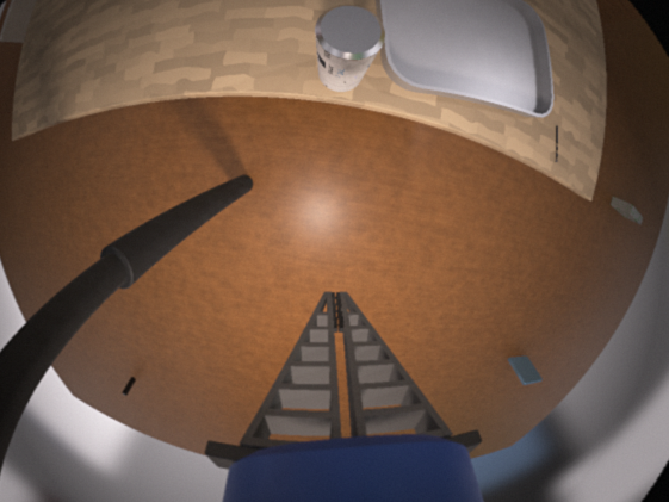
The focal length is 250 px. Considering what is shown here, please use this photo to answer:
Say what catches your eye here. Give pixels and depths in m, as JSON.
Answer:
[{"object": "can", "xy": [346, 45], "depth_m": 0.142}, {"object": "tray", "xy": [464, 43], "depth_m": 0.232}]

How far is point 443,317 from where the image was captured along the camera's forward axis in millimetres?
1503

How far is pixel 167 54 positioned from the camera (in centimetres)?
22.0

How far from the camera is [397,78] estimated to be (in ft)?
0.803

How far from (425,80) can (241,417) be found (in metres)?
2.737

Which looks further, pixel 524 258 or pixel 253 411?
pixel 253 411

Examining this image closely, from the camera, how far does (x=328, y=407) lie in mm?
90

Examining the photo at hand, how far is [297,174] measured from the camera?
3.668 ft

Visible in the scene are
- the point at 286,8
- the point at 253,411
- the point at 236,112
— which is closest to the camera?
the point at 286,8

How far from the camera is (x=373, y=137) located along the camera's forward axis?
106.0cm

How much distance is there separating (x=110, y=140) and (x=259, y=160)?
0.968 m

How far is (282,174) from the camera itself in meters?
1.114

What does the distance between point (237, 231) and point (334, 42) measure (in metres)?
1.187

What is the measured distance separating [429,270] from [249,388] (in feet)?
5.346

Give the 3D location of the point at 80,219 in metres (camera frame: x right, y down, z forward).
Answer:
(-1.759, -0.239, 1.103)

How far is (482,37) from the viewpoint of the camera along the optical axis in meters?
0.225

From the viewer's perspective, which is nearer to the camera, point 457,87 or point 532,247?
point 457,87

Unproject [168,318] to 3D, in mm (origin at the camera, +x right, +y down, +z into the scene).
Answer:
(-1152, 472, 1446)
